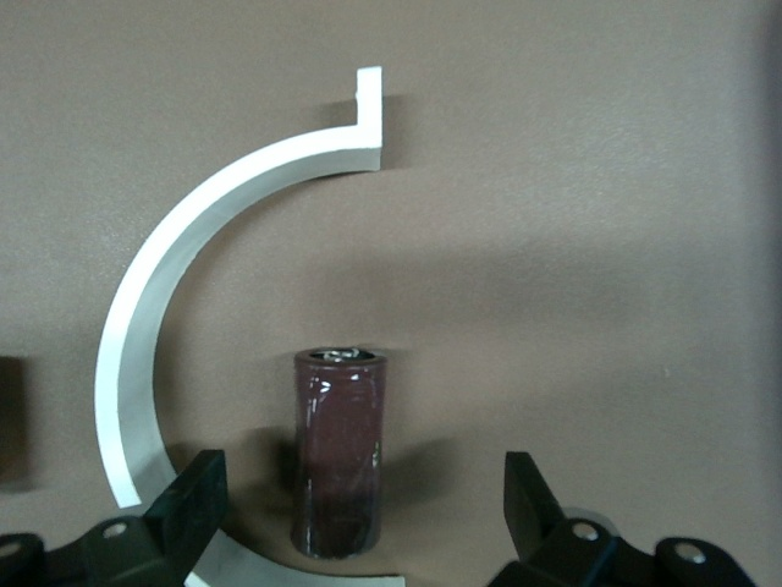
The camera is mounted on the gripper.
> how far up or down should you move the gripper, in its own frame, to line up on the dark maroon electrolytic capacitor located at (341, 453)? Round it.
The dark maroon electrolytic capacitor located at (341, 453) is 2 centimeters up.
> What's the distance from my viewpoint to the dark maroon electrolytic capacitor located at (341, 453)? Round it.
Its depth is about 14 centimeters.
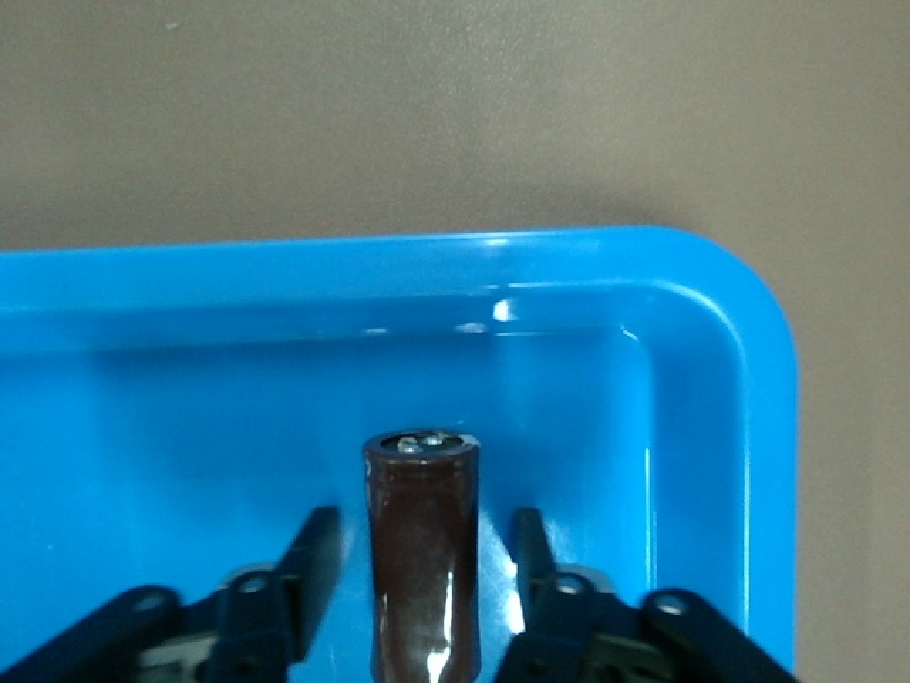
> how far up or down should you move the gripper, in its own frame, to line up on the dark-brown electrolytic capacitor located at (421, 548)? Round it.
The dark-brown electrolytic capacitor located at (421, 548) is 2 centimeters up.
> What's the distance from my viewpoint to the dark-brown electrolytic capacitor located at (421, 548)? Round it.
Its depth is about 13 centimeters.
